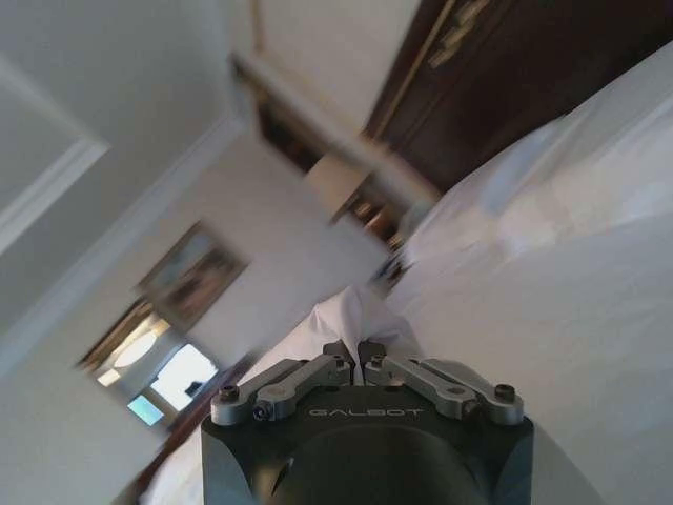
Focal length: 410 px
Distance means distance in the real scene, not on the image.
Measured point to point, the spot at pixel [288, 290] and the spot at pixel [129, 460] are seven feet apart.
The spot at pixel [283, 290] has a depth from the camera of thirteen feet.
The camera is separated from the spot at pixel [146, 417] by twelve feet.
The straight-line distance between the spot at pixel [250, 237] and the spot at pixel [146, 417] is six feet.
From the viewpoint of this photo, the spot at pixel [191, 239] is thirteen feet away.
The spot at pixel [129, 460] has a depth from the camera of twelve feet.
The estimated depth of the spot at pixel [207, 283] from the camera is thirteen feet.
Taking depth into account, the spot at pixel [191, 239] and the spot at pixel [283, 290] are three feet apart.
